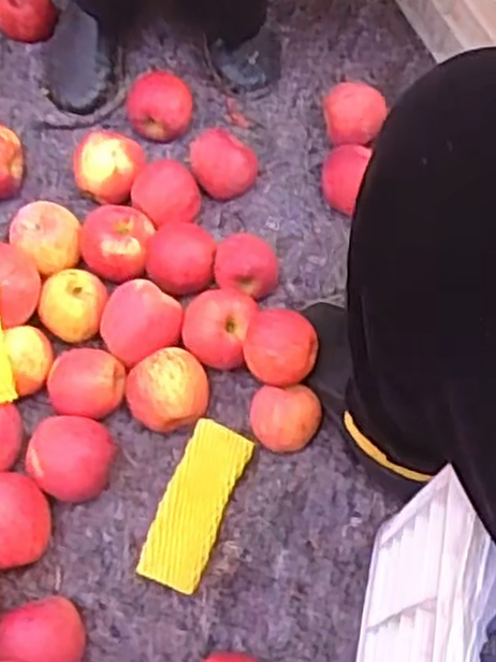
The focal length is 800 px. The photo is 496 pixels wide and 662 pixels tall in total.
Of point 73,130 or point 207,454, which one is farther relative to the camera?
point 73,130

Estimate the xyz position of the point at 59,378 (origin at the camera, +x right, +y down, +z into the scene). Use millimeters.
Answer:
(-178, 45, 749)

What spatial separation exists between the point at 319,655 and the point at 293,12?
74.0cm

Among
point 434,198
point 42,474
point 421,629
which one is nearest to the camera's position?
point 434,198

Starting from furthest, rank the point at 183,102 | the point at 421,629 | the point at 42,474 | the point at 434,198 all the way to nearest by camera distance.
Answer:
the point at 183,102 > the point at 42,474 > the point at 421,629 > the point at 434,198

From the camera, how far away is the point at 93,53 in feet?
3.059

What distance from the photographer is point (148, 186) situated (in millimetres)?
859

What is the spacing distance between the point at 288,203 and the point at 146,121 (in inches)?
7.19

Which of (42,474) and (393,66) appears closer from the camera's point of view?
(42,474)

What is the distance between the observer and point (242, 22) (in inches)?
39.29

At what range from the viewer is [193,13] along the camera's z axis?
99.7cm

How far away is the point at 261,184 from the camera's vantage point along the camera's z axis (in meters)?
0.888

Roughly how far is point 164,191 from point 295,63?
0.246 meters

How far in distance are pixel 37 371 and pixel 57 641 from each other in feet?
0.809

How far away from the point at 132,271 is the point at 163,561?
29.5 centimetres

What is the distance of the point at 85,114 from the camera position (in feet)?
3.053

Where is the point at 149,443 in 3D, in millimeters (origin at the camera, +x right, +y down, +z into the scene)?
(-97, 111, 783)

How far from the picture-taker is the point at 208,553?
726mm

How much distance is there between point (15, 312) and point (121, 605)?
29.4cm

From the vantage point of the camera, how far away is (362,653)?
2.327 ft

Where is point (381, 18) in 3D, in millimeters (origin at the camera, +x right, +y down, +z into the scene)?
(158, -369, 964)

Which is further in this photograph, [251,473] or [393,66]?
[393,66]

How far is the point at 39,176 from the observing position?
2.966ft
